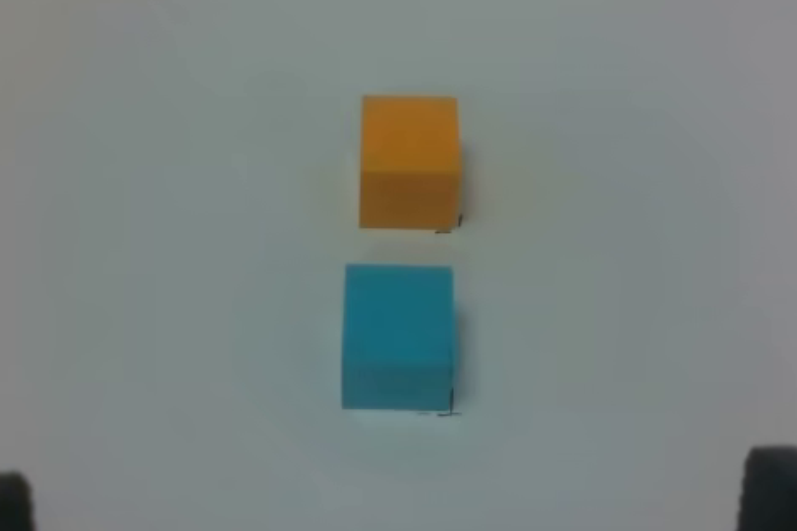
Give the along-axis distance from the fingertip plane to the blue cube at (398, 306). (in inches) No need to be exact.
9in or so.
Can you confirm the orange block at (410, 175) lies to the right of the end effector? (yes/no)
Yes
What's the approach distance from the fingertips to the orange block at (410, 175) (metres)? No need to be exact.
The orange block at (410, 175): 0.29m.
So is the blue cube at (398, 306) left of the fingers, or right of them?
Pretty sure it's right.
